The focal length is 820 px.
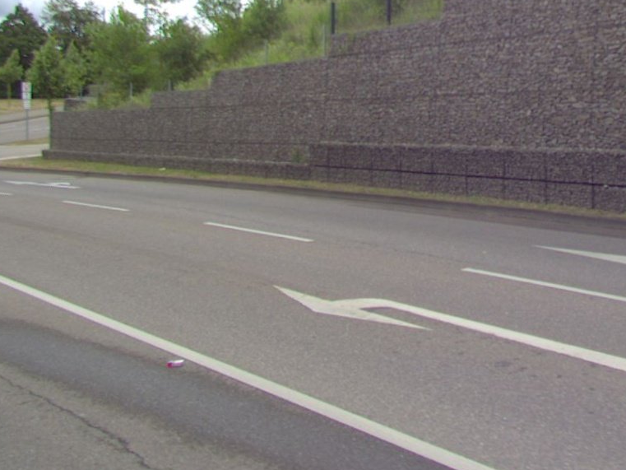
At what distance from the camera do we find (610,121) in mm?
12061

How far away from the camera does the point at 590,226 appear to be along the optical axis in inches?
442

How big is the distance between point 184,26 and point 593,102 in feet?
77.6

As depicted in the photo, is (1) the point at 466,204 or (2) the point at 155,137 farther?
(2) the point at 155,137

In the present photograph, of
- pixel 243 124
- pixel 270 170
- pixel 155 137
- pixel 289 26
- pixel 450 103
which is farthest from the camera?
pixel 289 26

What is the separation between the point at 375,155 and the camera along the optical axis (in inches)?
667

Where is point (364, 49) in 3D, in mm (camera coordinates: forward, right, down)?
(17858, 1109, -3924)

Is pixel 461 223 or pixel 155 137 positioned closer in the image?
pixel 461 223

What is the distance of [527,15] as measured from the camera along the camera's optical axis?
13.6 metres

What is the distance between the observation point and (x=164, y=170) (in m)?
25.7

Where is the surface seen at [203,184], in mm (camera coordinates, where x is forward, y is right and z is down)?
(21262, -2593, -1234)

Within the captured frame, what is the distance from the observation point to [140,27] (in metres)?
32.4

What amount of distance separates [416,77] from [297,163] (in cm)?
465

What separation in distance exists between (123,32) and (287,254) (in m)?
25.7

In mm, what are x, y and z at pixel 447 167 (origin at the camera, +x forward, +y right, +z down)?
(15041, 2461, -1187)

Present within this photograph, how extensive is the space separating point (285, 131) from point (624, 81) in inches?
404

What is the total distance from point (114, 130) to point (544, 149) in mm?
19508

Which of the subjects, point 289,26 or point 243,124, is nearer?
point 243,124

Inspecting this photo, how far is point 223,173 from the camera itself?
2252 cm

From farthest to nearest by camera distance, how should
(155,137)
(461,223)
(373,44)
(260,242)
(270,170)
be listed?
1. (155,137)
2. (270,170)
3. (373,44)
4. (461,223)
5. (260,242)

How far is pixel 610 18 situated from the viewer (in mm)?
12012

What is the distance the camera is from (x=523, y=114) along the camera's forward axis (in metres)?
13.7

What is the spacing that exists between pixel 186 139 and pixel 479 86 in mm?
12569
